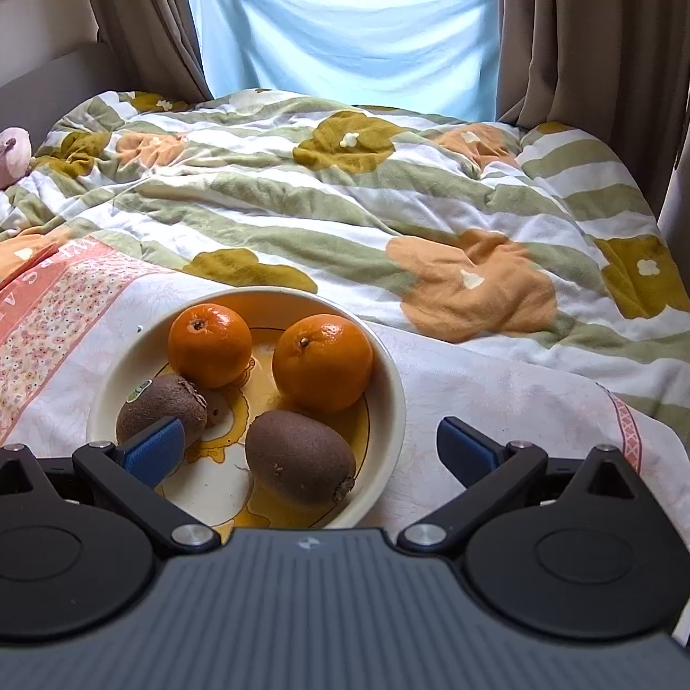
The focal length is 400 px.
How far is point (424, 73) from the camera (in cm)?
111.3
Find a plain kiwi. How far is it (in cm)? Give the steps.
Position in the image: (296, 456)
Opposite edges: (278, 495), (321, 422)
Size in the image = √((321 − 278)² + (495 − 422)²) = 85 px
Physical size ≈ 4.5 cm
Depth = focal length × physical size / size in the image = 400 × 4.5 / 85 = 21.2 cm
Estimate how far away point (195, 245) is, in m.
0.725
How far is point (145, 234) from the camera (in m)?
0.786
